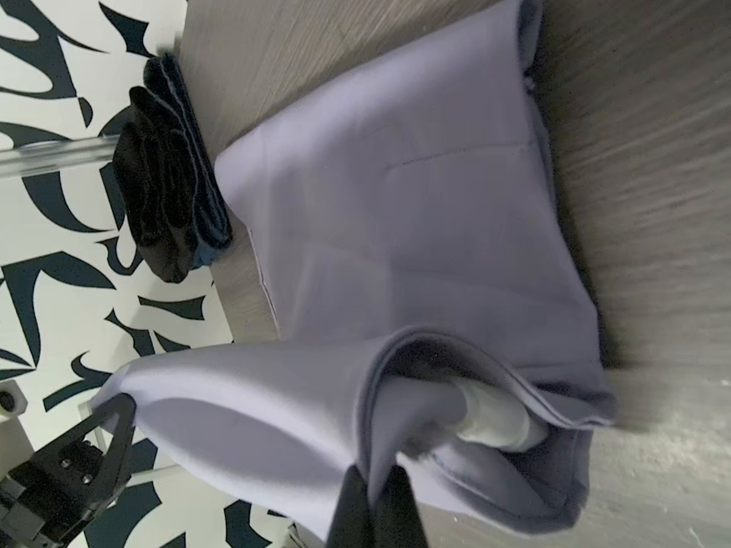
1. How far apart are the folded black skirt near (x=151, y=189) and point (x=323, y=213) in real space, point to point?
0.373 meters
2. I'd like the distance from the camera to the folded denim skirt near (x=199, y=173).
0.557 meters
3. What's the depth of the folded black skirt near (x=151, y=189) in this frame?
0.558 meters
4. If I'm looking through this camera, how far away is point (x=144, y=540)?
0.747 meters
5. please estimate depth for point (x=569, y=461)
0.170 meters
6. Find the depth of point (x=323, y=213).
0.285 meters
